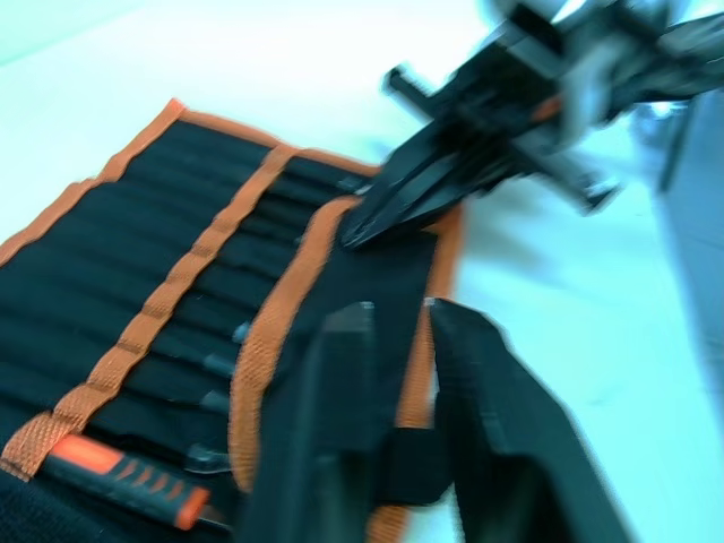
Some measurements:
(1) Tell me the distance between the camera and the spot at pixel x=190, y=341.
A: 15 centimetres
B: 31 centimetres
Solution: A
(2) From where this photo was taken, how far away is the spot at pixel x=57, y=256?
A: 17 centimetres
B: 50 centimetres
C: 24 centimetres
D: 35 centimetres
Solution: A
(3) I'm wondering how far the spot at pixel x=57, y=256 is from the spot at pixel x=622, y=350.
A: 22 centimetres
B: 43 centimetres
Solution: A
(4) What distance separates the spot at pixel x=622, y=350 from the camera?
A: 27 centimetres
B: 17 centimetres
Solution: B
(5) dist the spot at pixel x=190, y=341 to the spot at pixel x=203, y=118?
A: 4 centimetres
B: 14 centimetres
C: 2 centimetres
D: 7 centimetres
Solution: B
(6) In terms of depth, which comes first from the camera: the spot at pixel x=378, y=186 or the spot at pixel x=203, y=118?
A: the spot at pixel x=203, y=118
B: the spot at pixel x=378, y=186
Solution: B
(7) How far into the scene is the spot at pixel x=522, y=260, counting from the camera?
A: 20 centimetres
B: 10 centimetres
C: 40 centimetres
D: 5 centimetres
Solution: A
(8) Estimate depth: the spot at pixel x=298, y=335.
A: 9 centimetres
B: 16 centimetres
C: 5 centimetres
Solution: B
